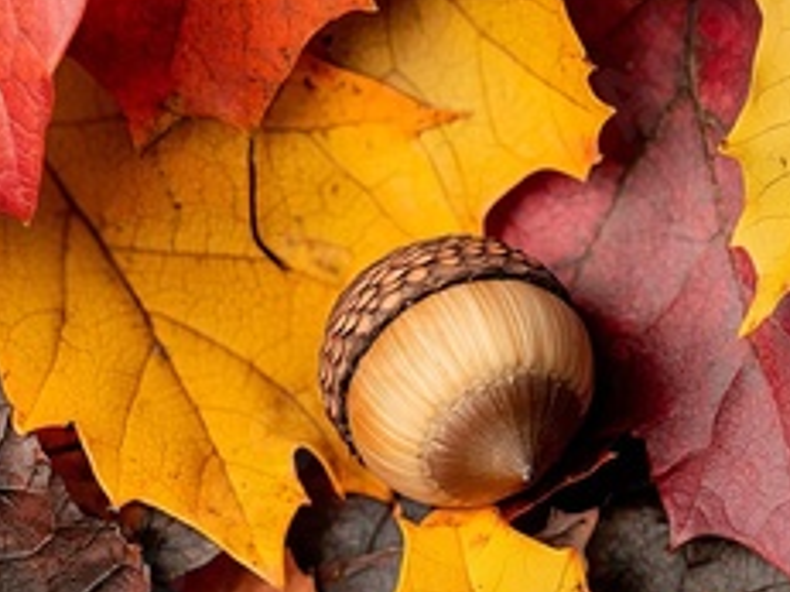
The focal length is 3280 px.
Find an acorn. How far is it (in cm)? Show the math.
Position in the image: (456, 371)
Opposite edges: (336, 306), (572, 432)
Size in pixels = sqrt((572 - 336)**2 + (432 - 306)**2) = 268 px
True size ~ 2.1 cm
Depth = focal length * true size / size in pixels = 3280 * 2.1 / 268 = 25.7 cm
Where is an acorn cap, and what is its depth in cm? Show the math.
Position in the image: (405, 292)
Opposite edges: (323, 357), (507, 244)
Size in pixels = sqrt((507 - 323)**2 + (357 - 244)**2) = 216 px
True size ~ 1.7 cm
Depth = focal length * true size / size in pixels = 3280 * 1.7 / 216 = 25.8 cm
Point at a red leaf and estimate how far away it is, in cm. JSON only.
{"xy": [689, 296], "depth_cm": 26.5}
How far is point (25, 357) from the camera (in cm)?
26.1
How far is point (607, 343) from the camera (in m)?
0.268
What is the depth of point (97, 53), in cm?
25.8
